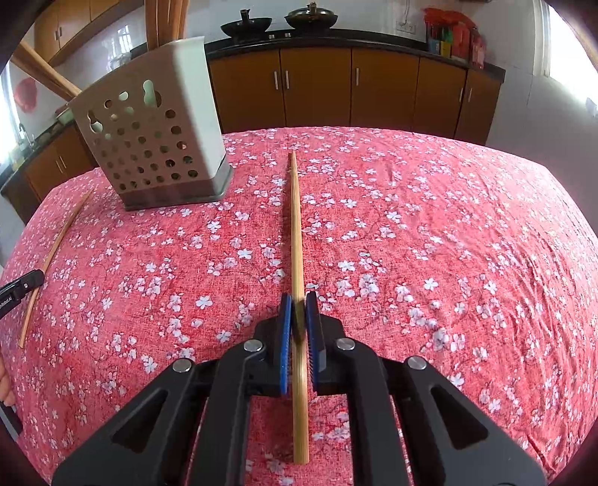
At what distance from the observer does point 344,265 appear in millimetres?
145

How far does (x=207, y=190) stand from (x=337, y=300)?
0.142m

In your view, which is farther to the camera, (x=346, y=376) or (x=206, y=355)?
(x=206, y=355)

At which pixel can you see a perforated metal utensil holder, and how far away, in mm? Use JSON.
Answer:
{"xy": [157, 142], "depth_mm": 145}

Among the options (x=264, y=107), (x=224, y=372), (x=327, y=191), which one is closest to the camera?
(x=224, y=372)

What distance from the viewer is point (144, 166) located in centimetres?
16.2

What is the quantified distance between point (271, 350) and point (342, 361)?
0.99 inches

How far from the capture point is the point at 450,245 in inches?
5.93

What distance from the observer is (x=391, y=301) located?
12.6 cm

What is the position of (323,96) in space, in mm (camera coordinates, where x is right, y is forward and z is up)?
(137, 1072, 797)

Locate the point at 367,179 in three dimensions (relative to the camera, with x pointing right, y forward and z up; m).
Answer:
(0.065, 0.205, 0.060)

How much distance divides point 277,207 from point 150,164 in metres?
0.119

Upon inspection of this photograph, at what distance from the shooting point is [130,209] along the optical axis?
19.8 cm

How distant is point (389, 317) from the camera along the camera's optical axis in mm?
120

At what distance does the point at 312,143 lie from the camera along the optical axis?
255 millimetres

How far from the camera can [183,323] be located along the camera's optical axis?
12.2cm

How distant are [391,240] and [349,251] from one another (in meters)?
0.034

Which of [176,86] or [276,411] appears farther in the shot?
[176,86]
